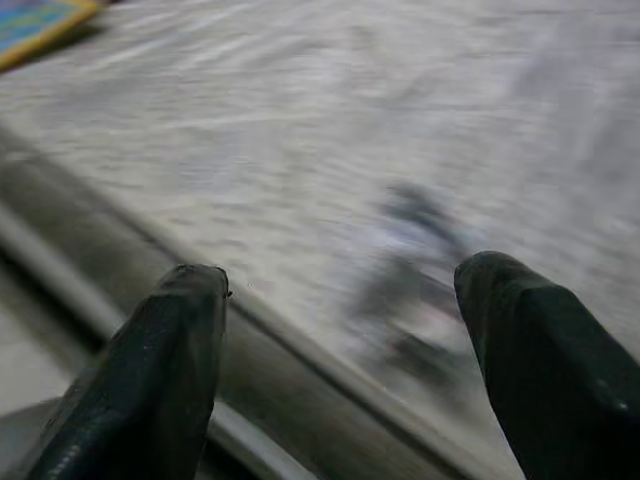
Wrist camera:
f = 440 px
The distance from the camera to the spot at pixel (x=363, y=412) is 19.0cm.
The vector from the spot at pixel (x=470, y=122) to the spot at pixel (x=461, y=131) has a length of 1.6cm.
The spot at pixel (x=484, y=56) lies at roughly 42.3cm from the camera.
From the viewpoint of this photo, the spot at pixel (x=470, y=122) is 34.0cm away.
